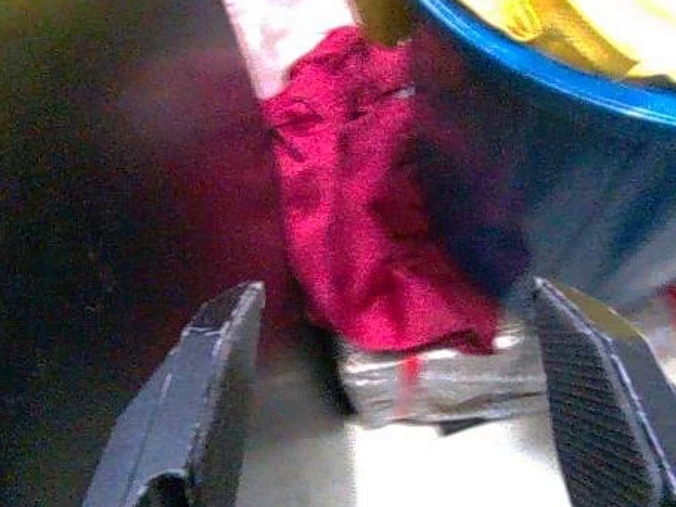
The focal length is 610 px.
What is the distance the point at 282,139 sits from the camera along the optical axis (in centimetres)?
48.8

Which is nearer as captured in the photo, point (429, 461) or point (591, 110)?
point (591, 110)

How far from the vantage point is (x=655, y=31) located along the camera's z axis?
22.4 cm

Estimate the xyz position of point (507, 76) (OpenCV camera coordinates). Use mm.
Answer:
(65, -69, 235)

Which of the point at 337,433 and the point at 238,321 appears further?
the point at 337,433

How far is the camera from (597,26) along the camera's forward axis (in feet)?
0.78

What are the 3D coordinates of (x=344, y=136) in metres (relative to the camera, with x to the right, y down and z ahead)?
(0.005, -0.094, 0.477)

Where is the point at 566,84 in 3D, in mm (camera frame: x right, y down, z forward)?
(84, -63, 224)

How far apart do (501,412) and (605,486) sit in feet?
2.04

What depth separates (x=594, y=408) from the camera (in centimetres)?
8.8

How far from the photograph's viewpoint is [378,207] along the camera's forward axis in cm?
46.6

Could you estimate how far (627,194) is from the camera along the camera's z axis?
0.28 m

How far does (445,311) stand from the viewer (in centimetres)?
48.3

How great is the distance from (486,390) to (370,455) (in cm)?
17.0

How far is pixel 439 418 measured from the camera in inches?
26.01

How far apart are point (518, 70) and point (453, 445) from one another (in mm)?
533

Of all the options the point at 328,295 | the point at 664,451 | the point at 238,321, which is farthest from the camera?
the point at 328,295

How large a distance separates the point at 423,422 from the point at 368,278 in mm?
288

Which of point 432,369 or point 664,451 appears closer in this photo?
point 664,451

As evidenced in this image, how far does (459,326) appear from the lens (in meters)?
0.49

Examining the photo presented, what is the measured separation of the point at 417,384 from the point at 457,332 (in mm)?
85

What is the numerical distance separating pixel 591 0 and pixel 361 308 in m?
0.29

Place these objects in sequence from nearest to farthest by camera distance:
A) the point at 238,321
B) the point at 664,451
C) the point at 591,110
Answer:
the point at 664,451, the point at 238,321, the point at 591,110
